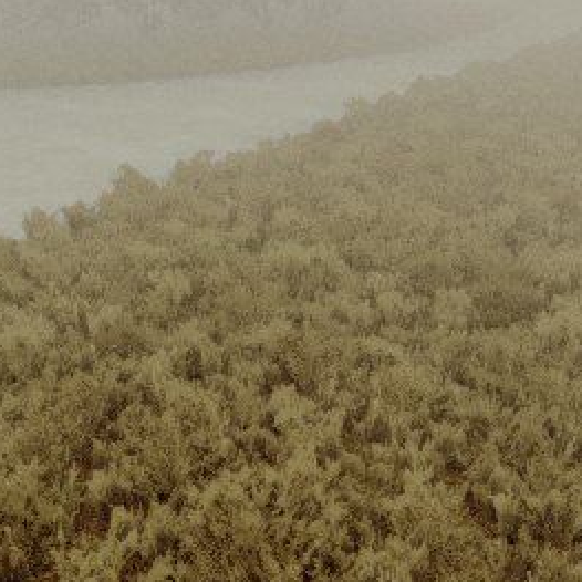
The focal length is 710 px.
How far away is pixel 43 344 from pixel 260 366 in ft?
7.09

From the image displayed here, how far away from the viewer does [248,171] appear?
514 inches

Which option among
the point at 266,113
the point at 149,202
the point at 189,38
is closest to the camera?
the point at 149,202

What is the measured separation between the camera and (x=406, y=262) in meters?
8.85

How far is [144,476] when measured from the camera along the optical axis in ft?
17.5

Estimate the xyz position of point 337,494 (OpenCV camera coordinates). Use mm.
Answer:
(290, 1443, 5359)

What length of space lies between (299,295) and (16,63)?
26.9 metres

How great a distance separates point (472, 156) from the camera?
1333 cm

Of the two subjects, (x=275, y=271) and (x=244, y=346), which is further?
(x=275, y=271)

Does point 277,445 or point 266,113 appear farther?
point 266,113

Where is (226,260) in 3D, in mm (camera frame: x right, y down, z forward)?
(-855, -416, 9053)

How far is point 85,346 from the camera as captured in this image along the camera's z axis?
6984 mm

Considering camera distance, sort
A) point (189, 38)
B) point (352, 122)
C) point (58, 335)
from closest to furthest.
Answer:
1. point (58, 335)
2. point (352, 122)
3. point (189, 38)

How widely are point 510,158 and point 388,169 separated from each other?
241 cm

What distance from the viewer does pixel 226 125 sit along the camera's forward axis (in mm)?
20077

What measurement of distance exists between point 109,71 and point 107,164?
13.8 metres

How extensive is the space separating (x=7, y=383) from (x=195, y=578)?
320 cm

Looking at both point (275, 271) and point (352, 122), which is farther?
point (352, 122)
